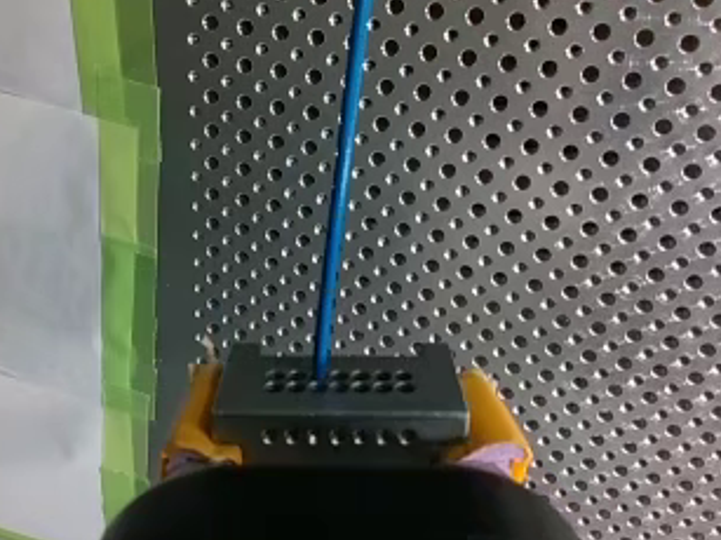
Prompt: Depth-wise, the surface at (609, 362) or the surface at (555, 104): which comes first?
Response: the surface at (555, 104)

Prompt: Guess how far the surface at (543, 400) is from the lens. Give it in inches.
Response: approximately 17.9 inches

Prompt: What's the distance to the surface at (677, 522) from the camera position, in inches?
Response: approximately 18.6 inches

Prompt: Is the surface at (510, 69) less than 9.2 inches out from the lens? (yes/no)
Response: no

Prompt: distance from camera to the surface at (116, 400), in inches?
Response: approximately 21.1 inches

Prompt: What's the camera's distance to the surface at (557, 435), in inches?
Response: approximately 18.2 inches

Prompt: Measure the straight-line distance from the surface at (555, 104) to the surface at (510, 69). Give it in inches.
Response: approximately 1.1 inches

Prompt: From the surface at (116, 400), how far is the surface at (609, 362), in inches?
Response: approximately 14.0 inches

